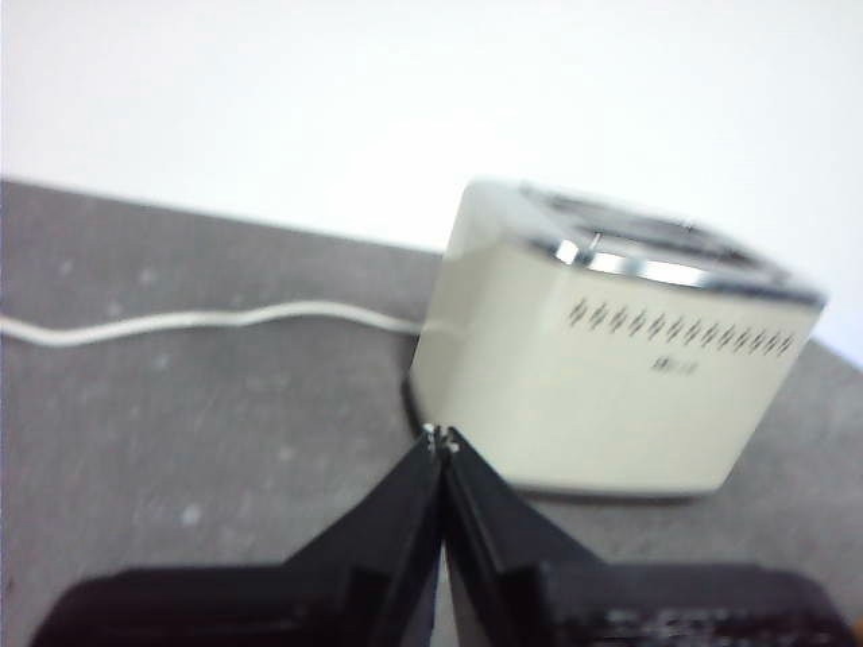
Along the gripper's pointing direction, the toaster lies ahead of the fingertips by 217mm.
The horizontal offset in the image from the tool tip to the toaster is 99mm to the right.
